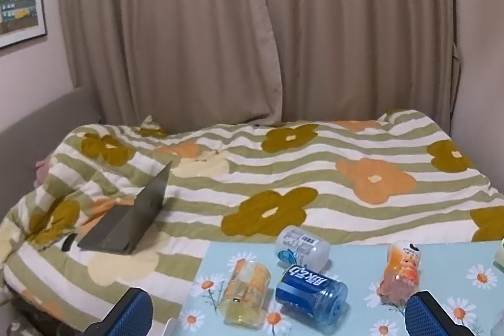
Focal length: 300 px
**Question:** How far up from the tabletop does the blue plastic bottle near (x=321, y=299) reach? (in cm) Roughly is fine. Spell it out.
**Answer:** Six centimetres

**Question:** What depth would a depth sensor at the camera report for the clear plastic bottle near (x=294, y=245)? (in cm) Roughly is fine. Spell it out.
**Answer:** Forty-seven centimetres

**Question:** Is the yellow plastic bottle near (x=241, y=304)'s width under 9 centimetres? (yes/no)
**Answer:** Yes

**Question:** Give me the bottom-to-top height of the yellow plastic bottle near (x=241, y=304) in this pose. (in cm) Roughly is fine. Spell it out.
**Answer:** Six centimetres

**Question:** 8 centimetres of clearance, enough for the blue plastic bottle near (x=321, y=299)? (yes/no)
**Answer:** Yes

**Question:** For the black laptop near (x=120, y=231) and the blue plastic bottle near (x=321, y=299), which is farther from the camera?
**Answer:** The black laptop

